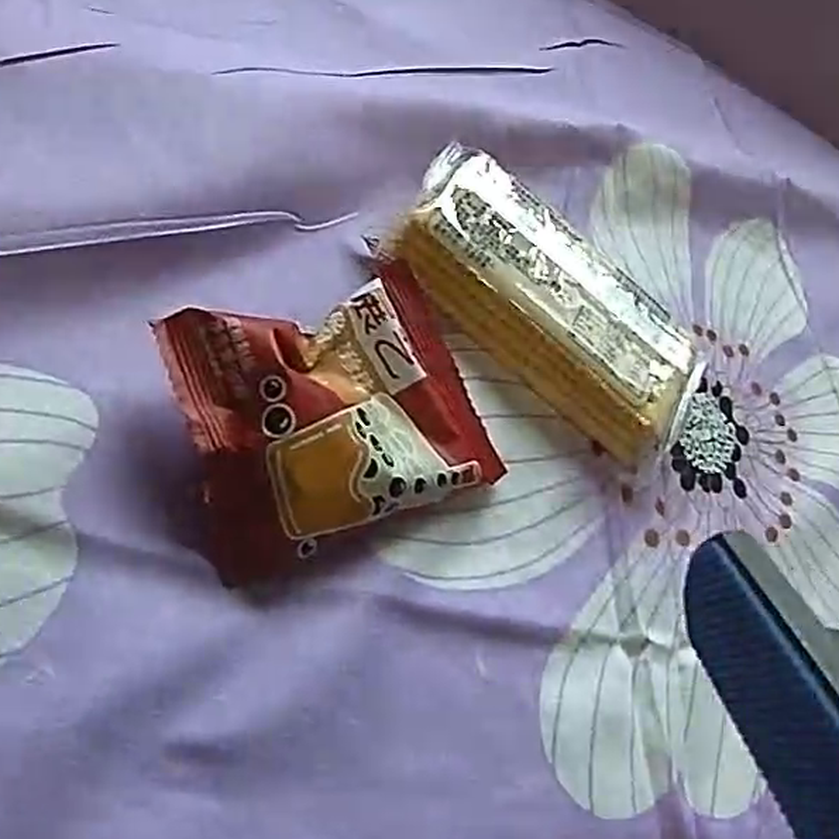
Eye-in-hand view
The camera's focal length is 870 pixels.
<question>Drag the yellow wafer pack horizontally toward the nearest side edge of the frame. Which of its sides is at the front, left or right?
A. left B. right</question>
<answer>B</answer>
<question>If the image's left-right axis were kept as is, which side of the red snack packet seen at column 332, row 433 would the yellow wafer pack be on: right or left?
A. right B. left</question>
<answer>A</answer>
<question>Using screen coordinates where y increases downward, is the dy needed to move a cursor from the red snack packet seen at column 332, row 433 to the yellow wafer pack positive or negative?
A. negative B. positive</question>
<answer>A</answer>
